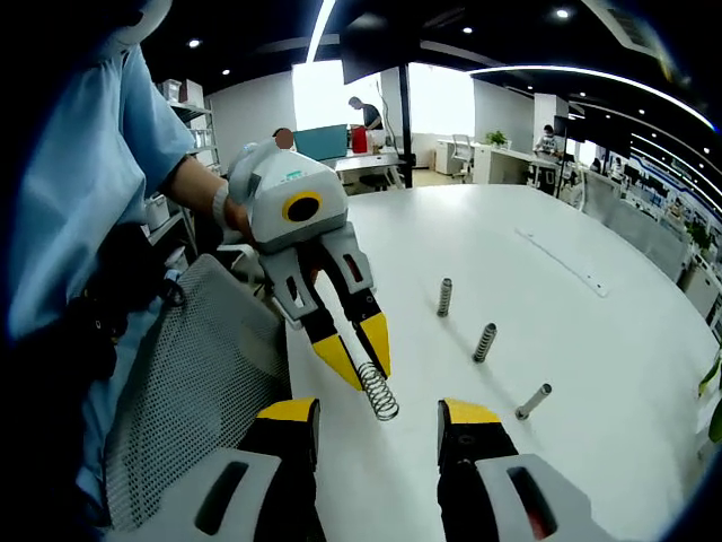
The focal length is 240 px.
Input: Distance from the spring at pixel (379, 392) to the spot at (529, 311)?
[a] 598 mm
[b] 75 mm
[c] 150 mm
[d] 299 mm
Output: [d]
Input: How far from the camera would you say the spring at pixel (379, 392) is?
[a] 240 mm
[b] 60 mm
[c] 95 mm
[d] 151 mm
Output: [d]
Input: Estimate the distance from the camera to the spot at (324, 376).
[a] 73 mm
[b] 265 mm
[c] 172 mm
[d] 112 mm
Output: [b]
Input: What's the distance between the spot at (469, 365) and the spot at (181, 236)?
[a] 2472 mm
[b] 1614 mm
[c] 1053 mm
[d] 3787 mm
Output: [a]
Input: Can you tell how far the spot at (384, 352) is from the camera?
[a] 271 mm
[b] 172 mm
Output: [b]
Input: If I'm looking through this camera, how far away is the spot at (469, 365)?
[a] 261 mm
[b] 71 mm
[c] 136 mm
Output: [a]
